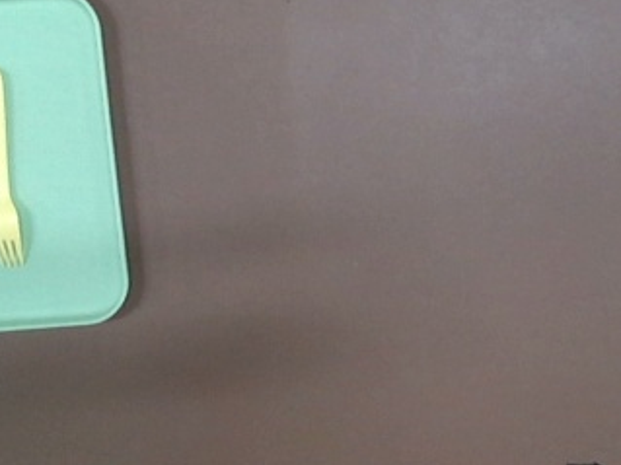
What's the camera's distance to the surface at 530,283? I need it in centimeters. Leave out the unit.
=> 60.6
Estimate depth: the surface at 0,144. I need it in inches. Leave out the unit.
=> 24.3
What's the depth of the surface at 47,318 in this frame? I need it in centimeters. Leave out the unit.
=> 63.7
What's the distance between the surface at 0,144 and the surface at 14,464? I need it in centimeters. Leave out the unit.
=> 26.6
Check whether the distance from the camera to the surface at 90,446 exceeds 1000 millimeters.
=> no
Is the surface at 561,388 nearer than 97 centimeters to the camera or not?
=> yes
